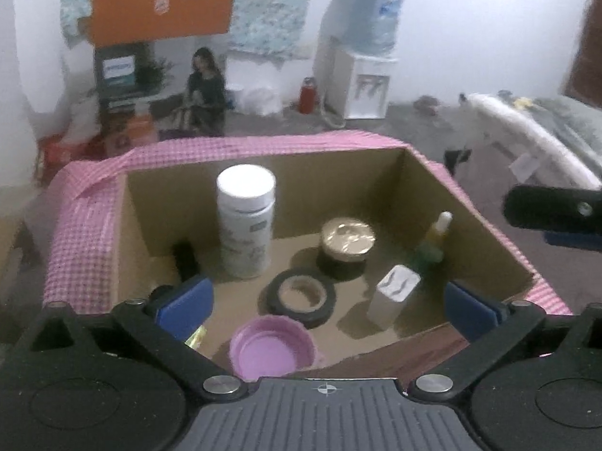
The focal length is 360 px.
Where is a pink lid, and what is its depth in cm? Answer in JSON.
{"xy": [270, 346], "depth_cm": 28.5}
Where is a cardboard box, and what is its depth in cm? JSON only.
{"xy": [384, 188], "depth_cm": 41.9}
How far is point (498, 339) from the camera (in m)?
0.075
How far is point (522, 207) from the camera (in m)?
0.136
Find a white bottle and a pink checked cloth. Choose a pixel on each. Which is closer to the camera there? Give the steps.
White bottle: at (246, 186), depth ≈ 29.9 cm
Pink checked cloth: at (83, 193), depth ≈ 39.1 cm
Comparison: 29.9 < 39.1
Closer: white bottle
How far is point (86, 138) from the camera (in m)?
1.082
